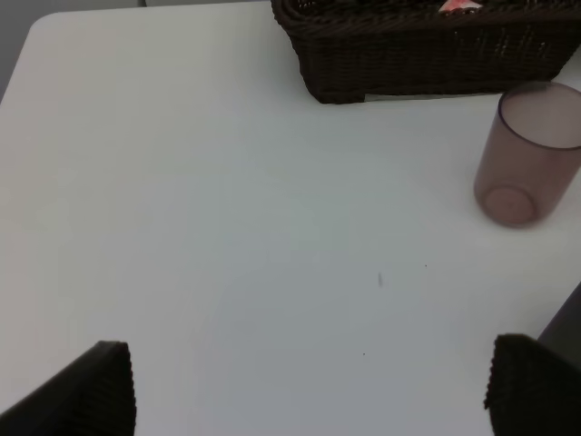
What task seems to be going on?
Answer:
The task isn't clear, but the gripper is open and holding nothing, perhaps about to pick something up.
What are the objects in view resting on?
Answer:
a white tabletop
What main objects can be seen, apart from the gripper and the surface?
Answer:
a purple-pink cup, a dark woven basket and part of a dark grey item
Q: distance between pixel [379, 382] and the cup located at [526, 154]?
Answer:
190 millimetres
